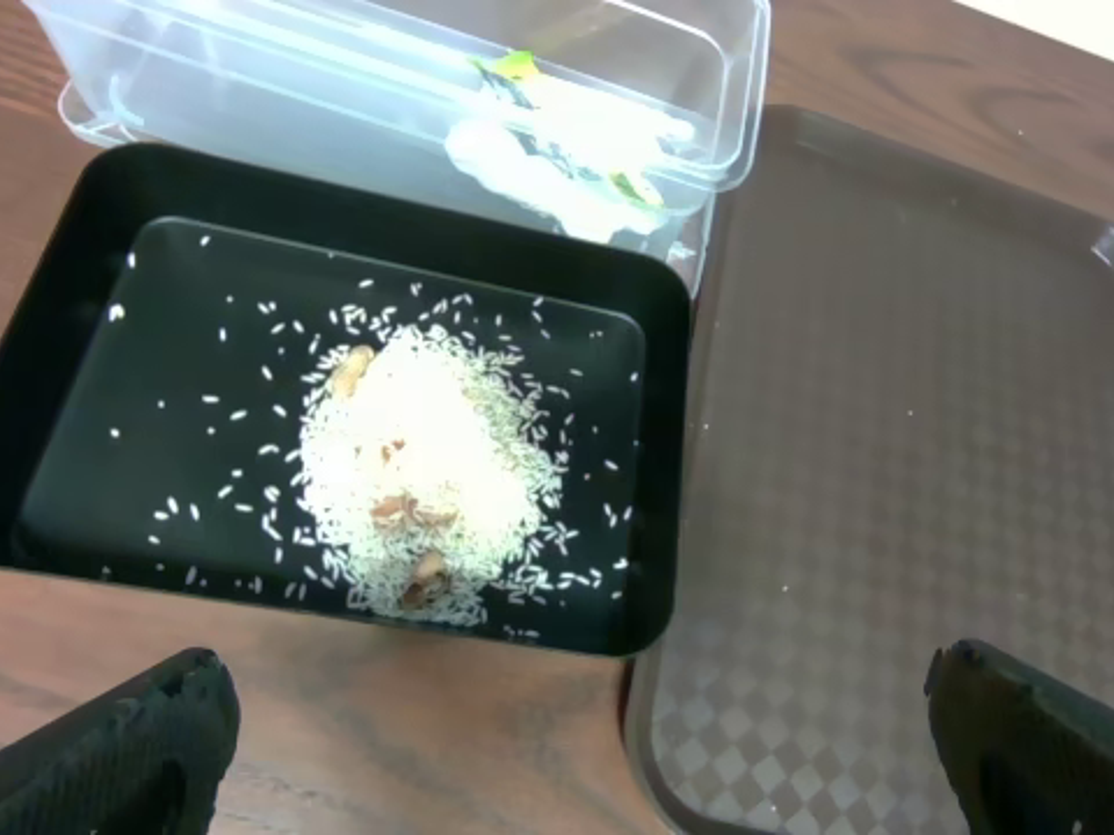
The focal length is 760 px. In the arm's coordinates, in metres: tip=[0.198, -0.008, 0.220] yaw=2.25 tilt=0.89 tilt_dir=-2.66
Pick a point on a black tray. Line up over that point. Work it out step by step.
Black tray: pixel (203, 240)
Going straight down, the gripper lands at: (434, 725)
Error right in the picture ≈ -0.126 m
Error up in the picture ≈ 0.211 m
Picture right, in the arm's axes = (cos(yaw), sin(yaw)) = (cos(2.25), sin(2.25)) = (-0.628, 0.778)
Picture up, in the arm's axes = (-sin(yaw), cos(yaw)) = (-0.778, -0.628)
Move = error right × picture right + error up × picture up = -0.126 × (-0.628, 0.778) + 0.211 × (-0.778, -0.628) = (-0.085, -0.231) m
Goal = tip + move = (0.198, -0.008) + (-0.085, -0.231) = (0.113, -0.239) m
Distance to move = √((-0.085)² + (-0.231)²) = 0.246 m
Lined up to begin with (within 0.02 m)? 0.246 ≥ 0.02, so no
